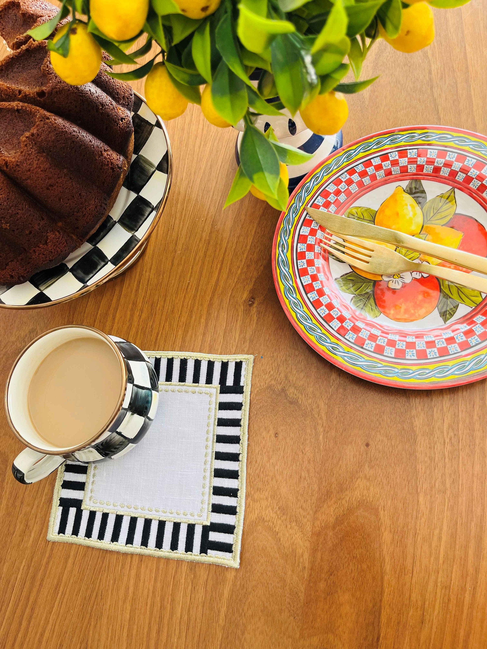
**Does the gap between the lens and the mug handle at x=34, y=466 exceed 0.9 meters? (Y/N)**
N

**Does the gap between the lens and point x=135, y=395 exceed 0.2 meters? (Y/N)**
Y

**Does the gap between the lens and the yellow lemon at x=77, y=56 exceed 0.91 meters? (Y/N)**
N

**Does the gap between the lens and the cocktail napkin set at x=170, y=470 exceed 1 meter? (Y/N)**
N

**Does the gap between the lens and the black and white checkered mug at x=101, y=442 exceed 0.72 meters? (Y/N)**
N

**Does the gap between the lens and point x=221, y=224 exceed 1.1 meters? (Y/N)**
N

